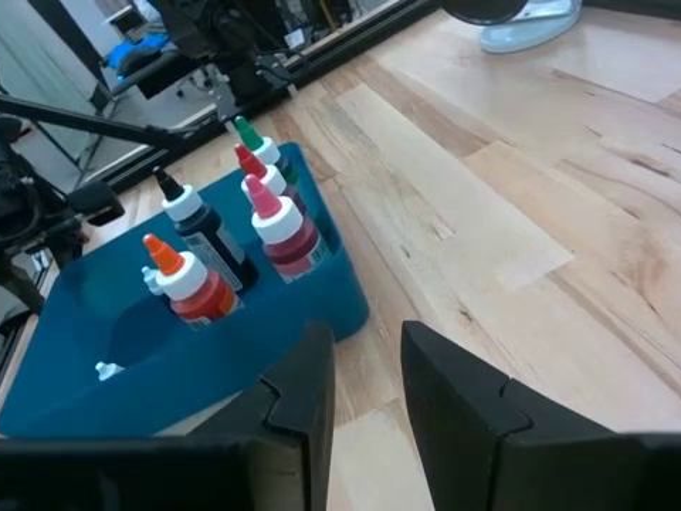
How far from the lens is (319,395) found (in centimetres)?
7.0

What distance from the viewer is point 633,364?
0.724ft

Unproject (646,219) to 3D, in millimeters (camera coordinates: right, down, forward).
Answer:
(179, -21, 275)

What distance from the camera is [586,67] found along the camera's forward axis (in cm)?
41.7

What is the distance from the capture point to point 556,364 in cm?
23.6

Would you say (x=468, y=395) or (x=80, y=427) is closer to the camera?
(x=468, y=395)

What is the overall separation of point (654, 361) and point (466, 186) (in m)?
0.187

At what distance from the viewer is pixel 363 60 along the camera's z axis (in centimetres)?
66.3

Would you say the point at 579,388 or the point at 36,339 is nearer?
the point at 579,388

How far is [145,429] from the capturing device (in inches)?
11.83

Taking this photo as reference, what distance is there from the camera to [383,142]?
1.546ft

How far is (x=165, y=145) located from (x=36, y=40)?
14.211ft

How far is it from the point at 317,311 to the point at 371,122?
12.26 inches

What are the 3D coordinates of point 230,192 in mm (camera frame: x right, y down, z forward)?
(-96, -55, 398)

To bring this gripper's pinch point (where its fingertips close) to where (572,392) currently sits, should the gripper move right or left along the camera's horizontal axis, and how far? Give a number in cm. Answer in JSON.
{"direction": "right", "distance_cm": 10.4}

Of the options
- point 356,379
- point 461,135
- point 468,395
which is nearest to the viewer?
point 468,395

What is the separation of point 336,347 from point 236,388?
71 mm

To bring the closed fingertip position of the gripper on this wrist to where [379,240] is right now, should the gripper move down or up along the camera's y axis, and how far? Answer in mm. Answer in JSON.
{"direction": "up", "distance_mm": 31}

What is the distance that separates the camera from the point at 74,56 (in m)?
4.159

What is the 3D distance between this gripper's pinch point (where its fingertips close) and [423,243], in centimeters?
23.8

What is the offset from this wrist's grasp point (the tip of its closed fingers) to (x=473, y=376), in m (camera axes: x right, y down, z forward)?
(0.015, 0.000, -0.033)

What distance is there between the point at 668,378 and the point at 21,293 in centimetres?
50.0

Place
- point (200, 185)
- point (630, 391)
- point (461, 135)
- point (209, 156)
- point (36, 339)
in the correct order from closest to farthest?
point (630, 391) → point (36, 339) → point (461, 135) → point (200, 185) → point (209, 156)

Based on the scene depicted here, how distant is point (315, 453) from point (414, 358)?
1.25 inches

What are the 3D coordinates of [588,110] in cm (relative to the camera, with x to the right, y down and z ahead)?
(19.6, -11.5, 37.1)

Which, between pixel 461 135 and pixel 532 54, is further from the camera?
pixel 532 54

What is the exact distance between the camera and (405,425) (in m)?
0.246
